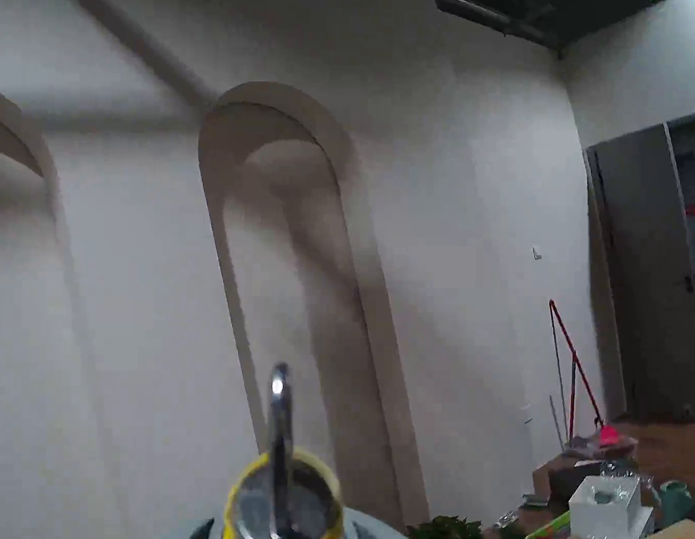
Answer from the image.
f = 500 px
Q1. Where along the depth axis is the surface at <129, 331>, counting from the camera?
A1. 154 cm.

Q2. Distance of the surface at <69, 147> from the lens?
A2. Close to 155 cm.

Q3. In terms of distance from the camera, by what margin does the surface at <505, 125> exceed the surface at <60, 335>?
A3. By about 206 cm.

Q4. distance camera the surface at <120, 81>
A4. Depth: 171 cm.

Q5. How far away from the viewer does the surface at <35, 5> sit?
A5. Approximately 156 cm.

